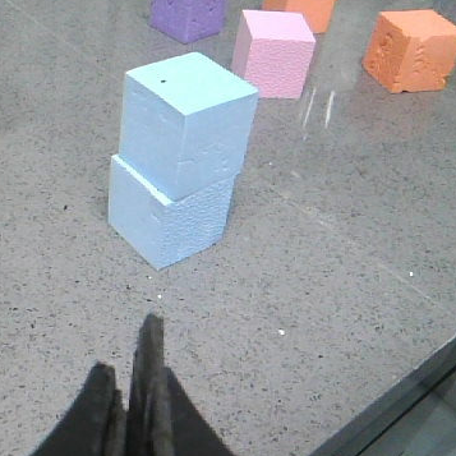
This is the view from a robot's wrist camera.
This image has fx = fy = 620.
- In the camera's image, would moving the smooth block at [189, 111] straight to the right head it toward the pebbled block at [273, 47]?
- Yes
- A speaker who always confuses left and right asks for 'the right one' of the smooth block at [189, 111] and the pebbled block at [273, 47] in this picture. Which do they actually want, the smooth block at [189, 111] or the pebbled block at [273, 47]?
- The smooth block
- At a constant speed, which of the smooth block at [189, 111] or the pebbled block at [273, 47] would the camera reach sooner if heading straight for it?
- The smooth block
